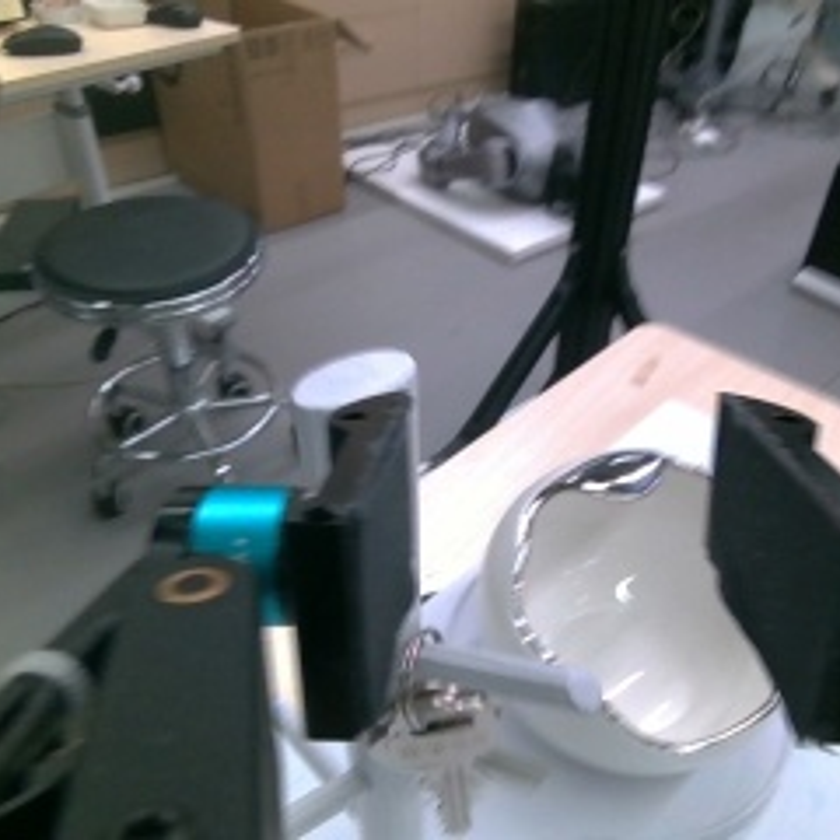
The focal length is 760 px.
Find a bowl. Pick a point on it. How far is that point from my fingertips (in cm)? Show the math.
Where the fingertips would meet: at (559, 462), depth ≈ 11.2 cm
Bowl: at (600, 596), depth ≈ 35.4 cm
Ahead = object depth - fingertip depth = 35.4 - 11.2 = 24.2 cm
Right of the fingertips ≈ 4.3 cm
Down from the fingertips ≈ 7.7 cm
Straight-line distance = √(ahead² + right² + down²) = √(24.2² + 4.3² + 7.7²) = 25.8 cm
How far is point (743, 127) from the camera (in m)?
3.208
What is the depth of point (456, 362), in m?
1.724
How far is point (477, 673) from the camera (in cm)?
14.0
